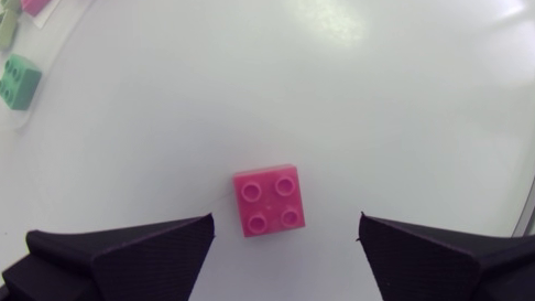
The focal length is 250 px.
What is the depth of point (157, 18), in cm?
12.2
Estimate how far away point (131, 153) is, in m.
0.12
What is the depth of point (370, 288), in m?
0.15
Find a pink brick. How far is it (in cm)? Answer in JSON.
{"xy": [268, 190], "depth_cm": 11.9}
